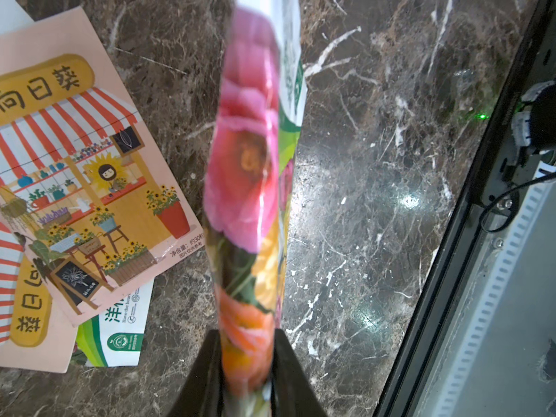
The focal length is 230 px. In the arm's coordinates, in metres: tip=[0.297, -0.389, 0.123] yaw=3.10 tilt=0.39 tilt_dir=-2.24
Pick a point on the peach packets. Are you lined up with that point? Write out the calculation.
Peach packets: pixel (58, 173)
Going straight down, the gripper lands at: (246, 340)
Gap right in the picture ≈ -0.106 m
Gap up in the picture ≈ 0.064 m
Picture right, in the arm's axes = (cos(yaw), sin(yaw)) = (cos(3.10), sin(3.10)) = (-0.999, 0.042)
Picture up, in the arm's axes = (-sin(yaw), cos(yaw)) = (-0.042, -0.999)
Move = gap right · picture right + gap up · picture up = -0.106 · (-0.999, 0.042) + 0.064 · (-0.042, -0.999) = (0.103, -0.068) m
New position = tip + move = (0.297, -0.389) + (0.103, -0.068) = (0.400, -0.457) m
Length of the move = √(0.103² + (-0.068)²) = 0.123 m
Lined up (within 0.02 m)? 0.123 ≥ 0.02, so no
